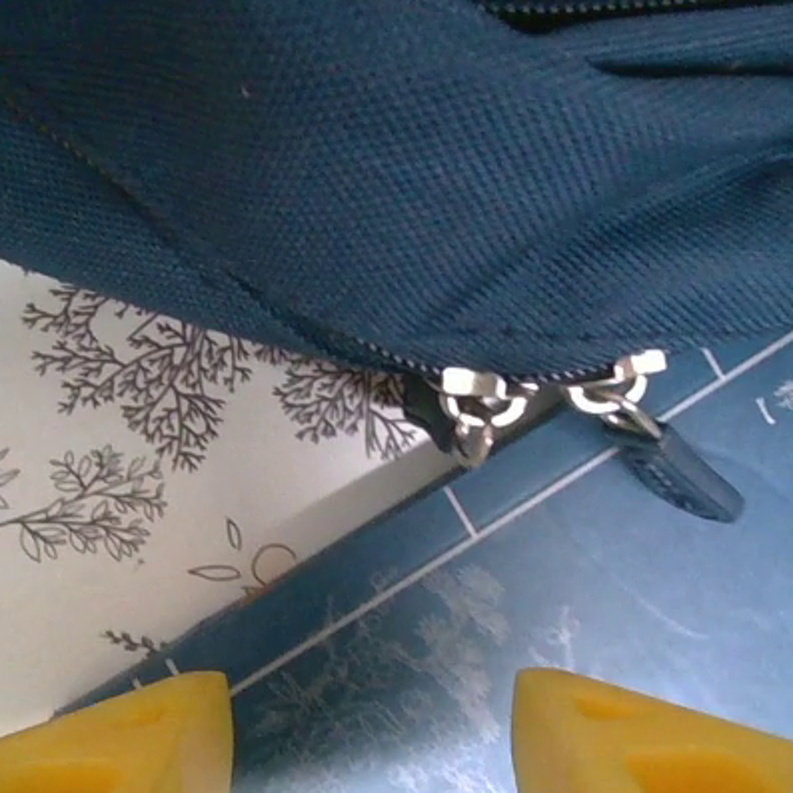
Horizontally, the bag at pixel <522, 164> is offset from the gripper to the right.
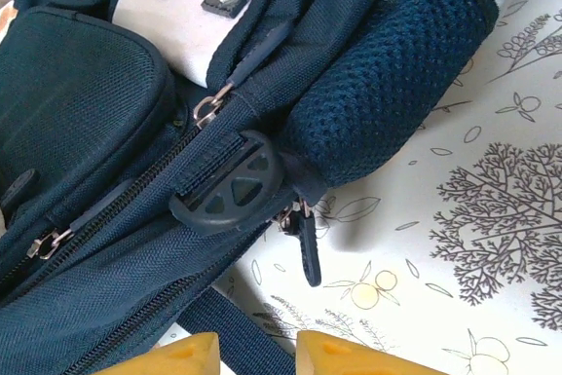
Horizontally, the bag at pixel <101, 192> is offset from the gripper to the left.
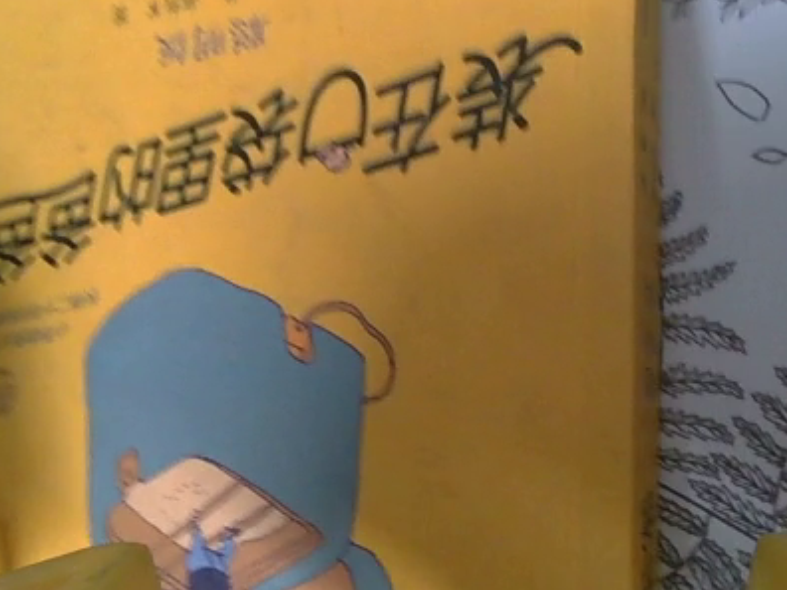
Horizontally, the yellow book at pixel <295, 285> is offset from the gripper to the left.
